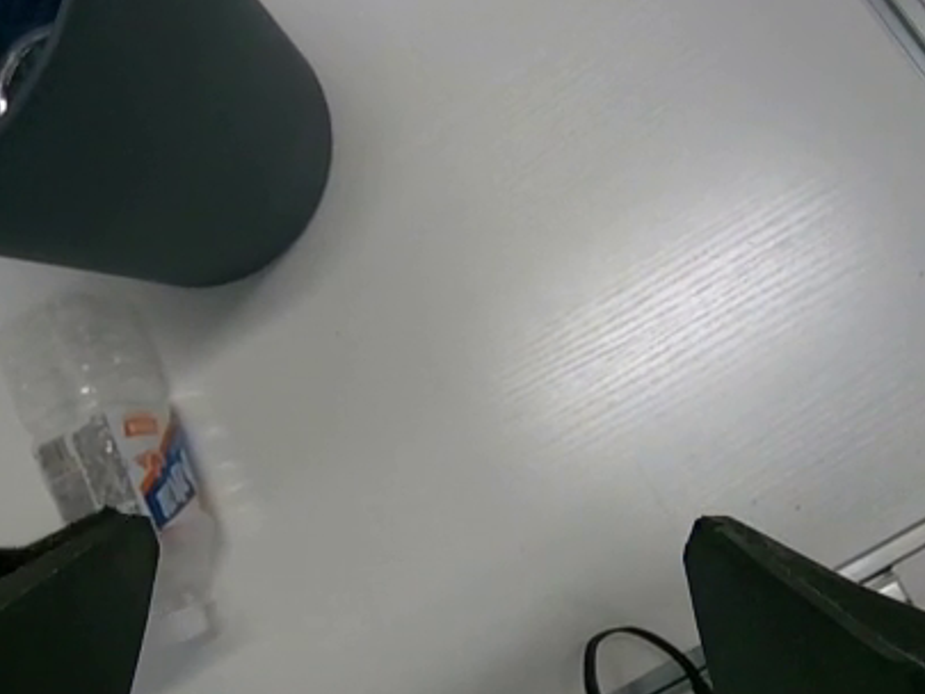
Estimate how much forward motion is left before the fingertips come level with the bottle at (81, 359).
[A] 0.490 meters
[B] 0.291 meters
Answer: [B]
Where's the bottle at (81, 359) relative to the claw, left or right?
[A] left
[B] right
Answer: [A]
